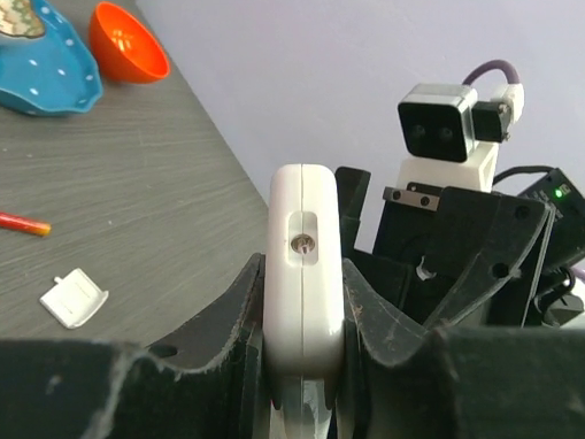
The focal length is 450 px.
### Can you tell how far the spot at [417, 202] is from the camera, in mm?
The depth is 274 millimeters.

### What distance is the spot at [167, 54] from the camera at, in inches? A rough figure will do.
Maybe 32 inches.

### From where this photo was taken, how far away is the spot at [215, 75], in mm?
Estimated at 826 millimeters.

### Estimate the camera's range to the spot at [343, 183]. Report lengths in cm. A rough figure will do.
It's 28 centimeters away.

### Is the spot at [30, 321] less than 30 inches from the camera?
yes

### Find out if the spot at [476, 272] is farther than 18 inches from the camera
no

